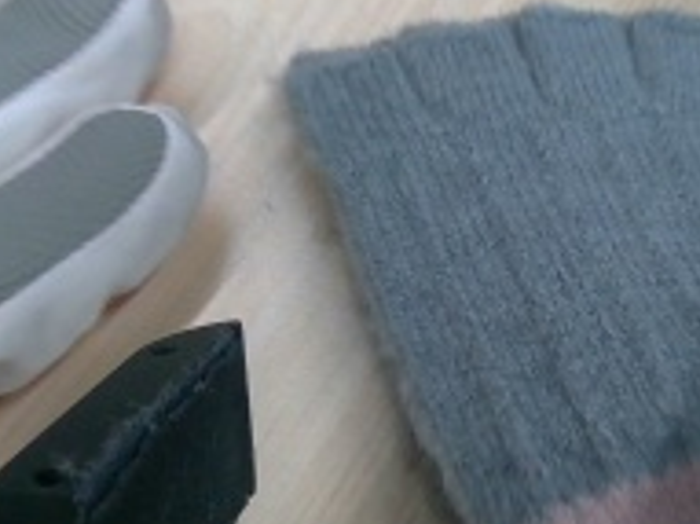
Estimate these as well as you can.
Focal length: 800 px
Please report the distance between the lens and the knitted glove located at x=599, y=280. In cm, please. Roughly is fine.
13 centimetres
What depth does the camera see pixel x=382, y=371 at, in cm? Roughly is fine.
15 centimetres
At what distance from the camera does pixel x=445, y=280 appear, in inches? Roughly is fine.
5 inches
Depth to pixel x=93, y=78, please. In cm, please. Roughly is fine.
15 centimetres
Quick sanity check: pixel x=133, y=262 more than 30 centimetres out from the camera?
no
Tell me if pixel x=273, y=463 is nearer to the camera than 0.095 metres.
no
